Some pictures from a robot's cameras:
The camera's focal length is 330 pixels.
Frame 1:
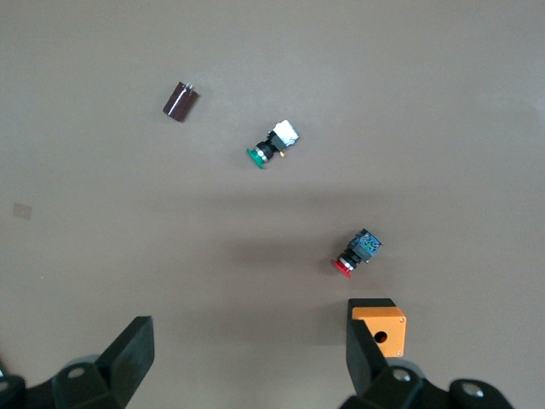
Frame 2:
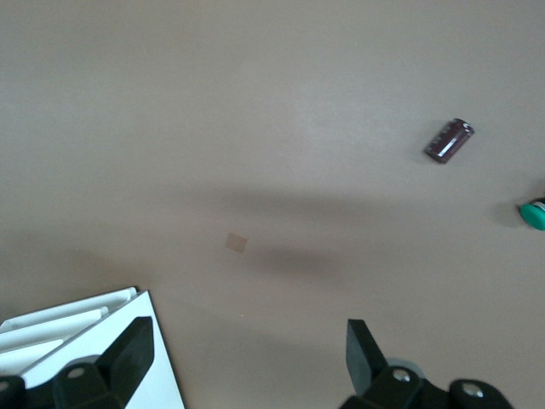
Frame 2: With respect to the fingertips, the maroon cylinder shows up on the right side of the frame.
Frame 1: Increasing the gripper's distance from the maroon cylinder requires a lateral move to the right.
